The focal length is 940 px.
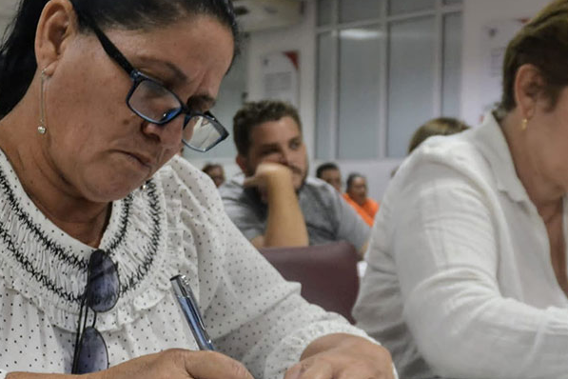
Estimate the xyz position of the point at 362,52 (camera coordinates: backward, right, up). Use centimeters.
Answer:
(-989, 82, 142)

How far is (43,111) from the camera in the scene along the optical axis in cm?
121

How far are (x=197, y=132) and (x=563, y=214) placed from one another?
0.96 m

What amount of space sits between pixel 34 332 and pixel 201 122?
1.15ft

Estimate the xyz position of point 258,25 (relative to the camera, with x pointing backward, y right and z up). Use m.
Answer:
(-10.38, -0.28, 1.79)

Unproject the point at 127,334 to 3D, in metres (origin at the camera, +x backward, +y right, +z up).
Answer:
(-1.24, -0.21, -0.19)

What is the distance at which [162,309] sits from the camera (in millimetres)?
1302

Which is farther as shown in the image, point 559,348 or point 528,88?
point 528,88

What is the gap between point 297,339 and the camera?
1.39 m

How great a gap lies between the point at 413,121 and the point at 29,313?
8.40m

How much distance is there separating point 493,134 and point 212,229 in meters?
0.71

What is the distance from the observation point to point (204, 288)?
1456 millimetres

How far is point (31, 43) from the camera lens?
1.30 meters

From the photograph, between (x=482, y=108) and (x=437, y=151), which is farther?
(x=482, y=108)

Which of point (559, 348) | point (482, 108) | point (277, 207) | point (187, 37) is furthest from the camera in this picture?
point (482, 108)

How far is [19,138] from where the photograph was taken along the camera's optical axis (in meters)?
1.25

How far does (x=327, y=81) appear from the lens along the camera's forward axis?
33.7 ft

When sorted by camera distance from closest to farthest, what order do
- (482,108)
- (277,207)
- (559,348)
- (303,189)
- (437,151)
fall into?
(559,348) → (437,151) → (277,207) → (303,189) → (482,108)

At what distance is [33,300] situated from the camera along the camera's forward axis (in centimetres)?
117

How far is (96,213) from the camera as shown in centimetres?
131

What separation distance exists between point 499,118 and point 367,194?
25.3 feet

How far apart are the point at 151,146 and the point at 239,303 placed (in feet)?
1.32

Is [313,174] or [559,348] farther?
[313,174]
